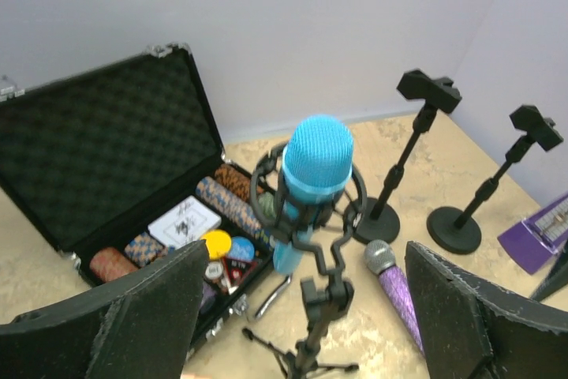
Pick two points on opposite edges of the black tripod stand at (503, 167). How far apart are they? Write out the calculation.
True span ~ 28.3 cm
Edges: (441, 246), (545, 117)
Span in pixels = sqrt((545 - 441)**2 + (246 - 117)**2) = 166 px
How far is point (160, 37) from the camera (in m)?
0.544
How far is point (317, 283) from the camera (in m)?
0.543
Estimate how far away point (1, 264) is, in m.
0.471
